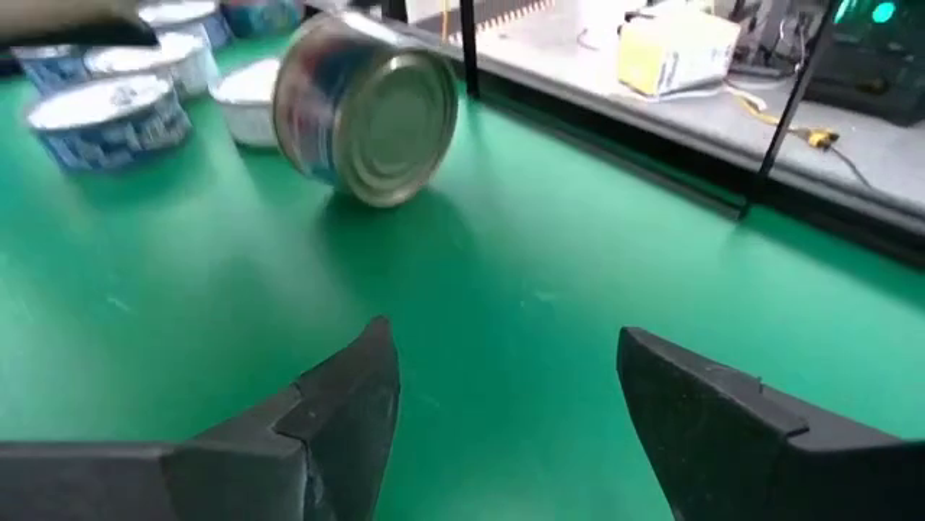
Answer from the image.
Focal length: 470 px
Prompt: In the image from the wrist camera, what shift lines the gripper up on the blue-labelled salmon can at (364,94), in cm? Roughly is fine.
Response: left: 5 cm, then up: 5 cm

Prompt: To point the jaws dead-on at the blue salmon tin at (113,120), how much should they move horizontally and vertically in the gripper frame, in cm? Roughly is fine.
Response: left: 22 cm, then up: 4 cm

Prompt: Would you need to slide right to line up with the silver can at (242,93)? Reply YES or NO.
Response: NO

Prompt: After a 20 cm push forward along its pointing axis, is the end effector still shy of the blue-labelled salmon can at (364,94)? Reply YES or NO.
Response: NO

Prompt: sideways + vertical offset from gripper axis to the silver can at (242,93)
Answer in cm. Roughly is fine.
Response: left: 15 cm, then up: 5 cm

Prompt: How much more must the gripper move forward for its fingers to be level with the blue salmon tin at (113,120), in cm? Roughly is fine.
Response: 20 cm

